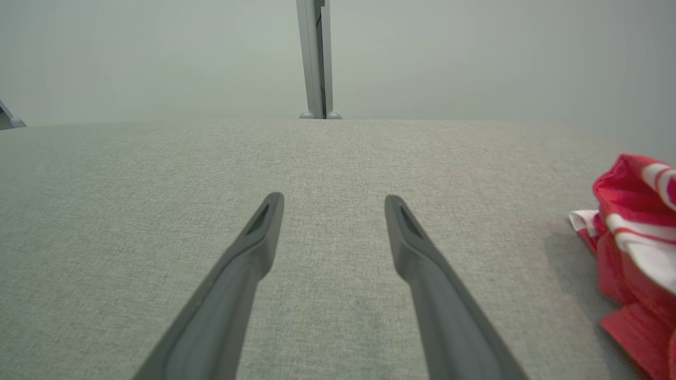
Which one is farther, camera-wise: the point at (x=303, y=33) or the point at (x=115, y=102)? Answer in a sentence.
Answer:
Of the point at (x=303, y=33) and the point at (x=115, y=102), the more distant from the viewpoint is the point at (x=115, y=102).
From the camera's point of view, which is nearer: the point at (x=597, y=105) or the point at (x=331, y=263)? Answer in a sentence.
Answer:
Depth-wise, of the point at (x=597, y=105) and the point at (x=331, y=263), the nearer is the point at (x=331, y=263).
Estimate the distance between the camera and the point at (x=66, y=367). Answer in a sentence.
Answer:
The distance between the lens and the point at (x=66, y=367) is 12.8 centimeters.
the depth at the point at (x=272, y=282)? Answer in a sentence.
Answer:
From the viewpoint of this photo, the point at (x=272, y=282) is 16.3 centimeters away.
Does the point at (x=504, y=179) sit beyond the 13 centimeters mark from the camera? Write 1 for yes and 0 for no.
Answer:
1
Could you tell me how far apart the point at (x=272, y=282) and the point at (x=66, y=367) really are? Answer in a sentence.
Answer:
The vector from the point at (x=272, y=282) to the point at (x=66, y=367) has a length of 11.7 centimeters.
